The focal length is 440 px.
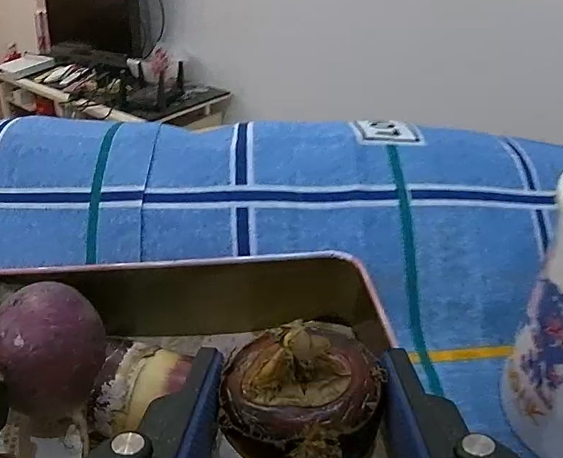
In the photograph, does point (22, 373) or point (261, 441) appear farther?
point (22, 373)

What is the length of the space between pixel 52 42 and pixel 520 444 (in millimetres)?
2314

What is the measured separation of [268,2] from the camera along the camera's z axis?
1.207 meters

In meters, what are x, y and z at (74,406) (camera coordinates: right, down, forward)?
(-0.073, 0.061, 0.133)

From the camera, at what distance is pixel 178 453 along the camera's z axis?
76 millimetres

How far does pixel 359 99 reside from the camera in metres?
1.174

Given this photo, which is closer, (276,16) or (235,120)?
(276,16)

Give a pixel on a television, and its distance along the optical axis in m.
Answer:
(89, 0), 1.514 m

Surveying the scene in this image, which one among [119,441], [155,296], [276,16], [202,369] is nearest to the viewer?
[119,441]

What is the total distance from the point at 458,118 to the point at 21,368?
3.571 feet

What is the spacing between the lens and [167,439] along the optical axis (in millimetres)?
80

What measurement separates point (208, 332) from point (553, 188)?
0.200 meters

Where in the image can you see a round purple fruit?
(47, 343)

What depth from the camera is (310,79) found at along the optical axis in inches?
49.05

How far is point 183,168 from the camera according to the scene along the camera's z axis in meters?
0.215

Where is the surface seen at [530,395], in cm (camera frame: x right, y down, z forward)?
(9.3, 6.2, 13.8)

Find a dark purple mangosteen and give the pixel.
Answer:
[301, 409]

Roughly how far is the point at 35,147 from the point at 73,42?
6.189 ft

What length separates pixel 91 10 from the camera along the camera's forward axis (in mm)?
1542

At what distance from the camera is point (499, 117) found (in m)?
0.946
